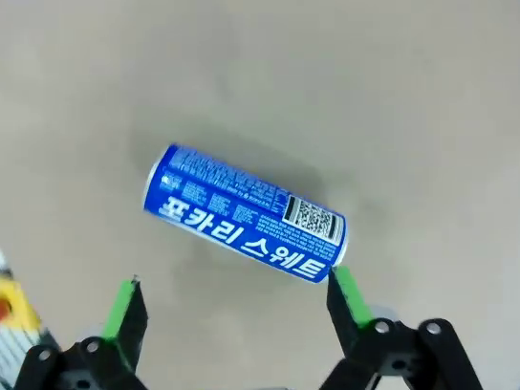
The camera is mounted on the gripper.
**Question:** I'm about to grab the drink can. How wide is it?
**Answer:** roughly 5 cm

**Question:** How long do you think the drink can is?
**Answer:** roughly 13 cm

**Question:** So how far away from us is the drink can in this picture?
**Answer:** roughly 20 cm

